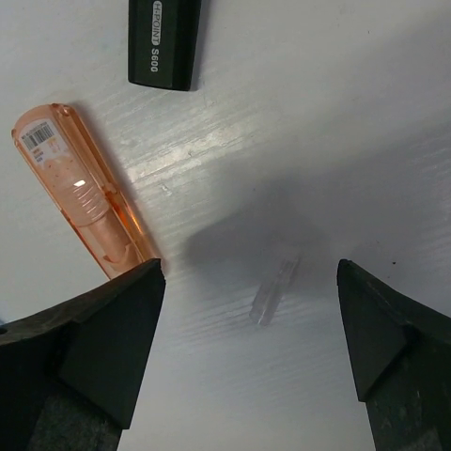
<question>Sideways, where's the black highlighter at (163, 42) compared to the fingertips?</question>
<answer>3.0 centimeters left</answer>
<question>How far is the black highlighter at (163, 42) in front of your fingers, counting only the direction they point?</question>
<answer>About 5.1 centimeters</answer>
